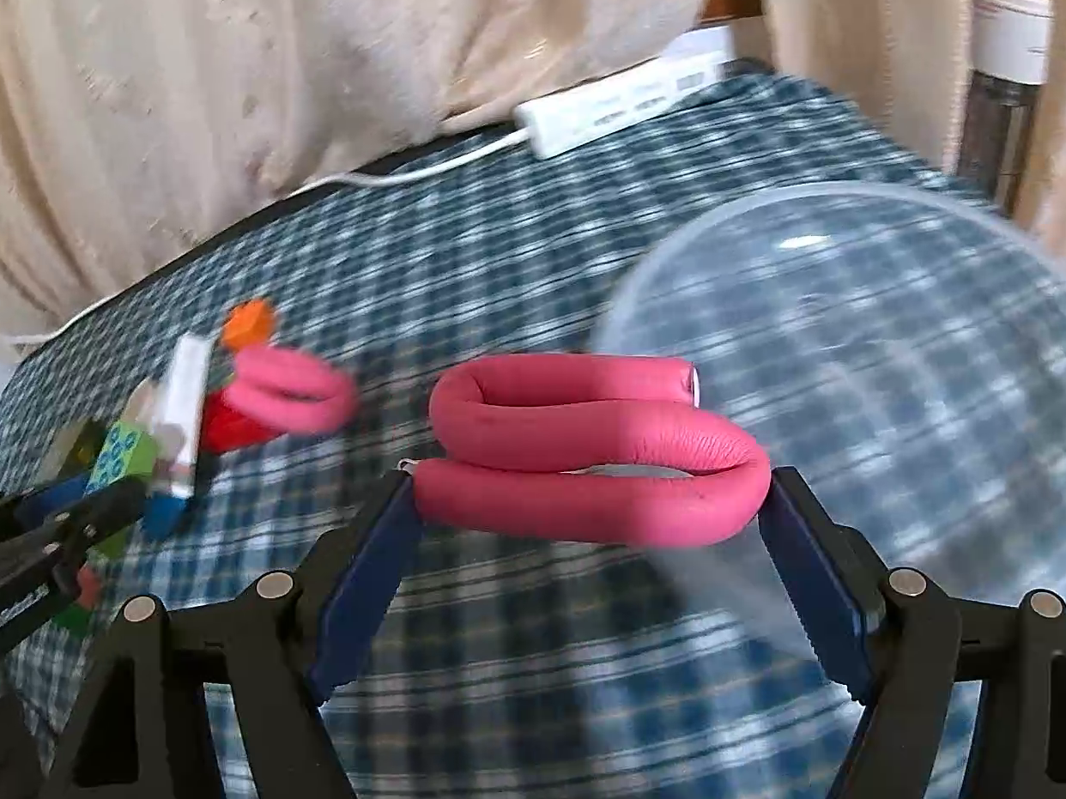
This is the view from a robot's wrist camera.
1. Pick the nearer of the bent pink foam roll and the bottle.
bent pink foam roll
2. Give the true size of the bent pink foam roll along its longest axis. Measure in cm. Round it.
7
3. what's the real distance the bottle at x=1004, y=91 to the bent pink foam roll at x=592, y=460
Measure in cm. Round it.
60
